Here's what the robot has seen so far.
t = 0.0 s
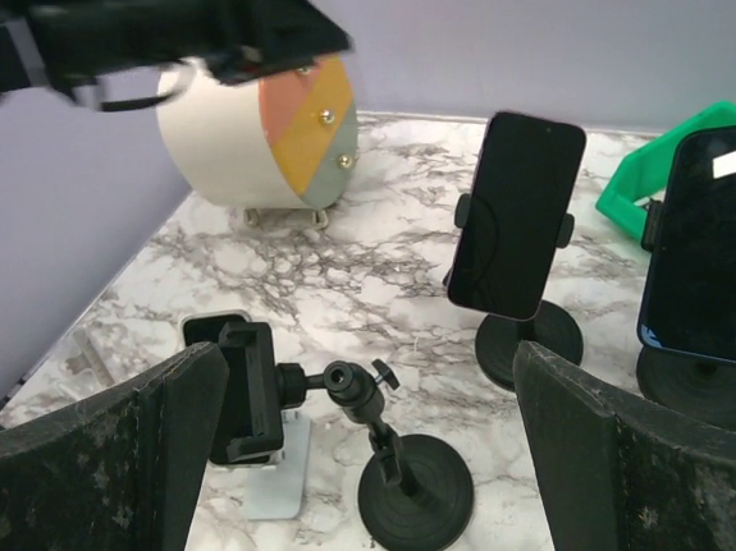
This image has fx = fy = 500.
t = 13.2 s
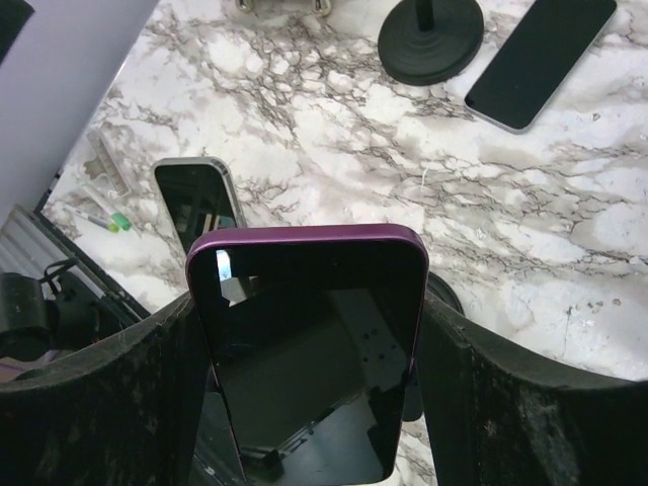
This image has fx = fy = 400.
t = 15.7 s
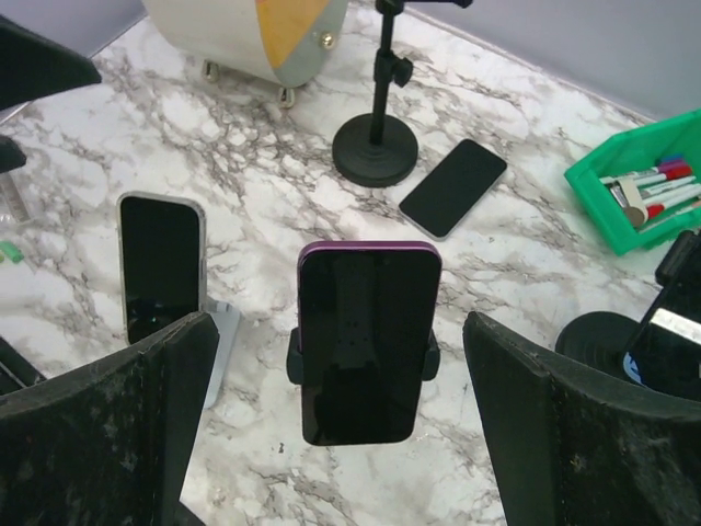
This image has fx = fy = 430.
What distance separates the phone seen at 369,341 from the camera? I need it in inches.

around 9.0 in

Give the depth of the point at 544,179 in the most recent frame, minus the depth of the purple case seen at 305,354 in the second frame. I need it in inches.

16.3 in

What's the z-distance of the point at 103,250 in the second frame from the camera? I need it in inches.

around 22.3 in

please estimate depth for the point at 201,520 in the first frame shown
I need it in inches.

around 20.7 in

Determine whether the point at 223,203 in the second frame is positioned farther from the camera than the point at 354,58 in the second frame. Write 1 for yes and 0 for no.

0

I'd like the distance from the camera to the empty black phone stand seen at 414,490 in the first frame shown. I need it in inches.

around 18.2 in

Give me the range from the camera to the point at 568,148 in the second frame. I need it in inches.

around 14.1 in

